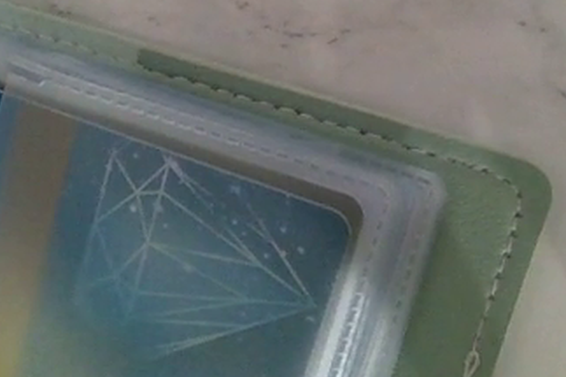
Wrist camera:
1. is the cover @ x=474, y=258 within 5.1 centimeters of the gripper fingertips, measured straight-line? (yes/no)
Yes.
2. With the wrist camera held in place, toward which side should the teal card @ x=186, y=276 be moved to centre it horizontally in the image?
Right.
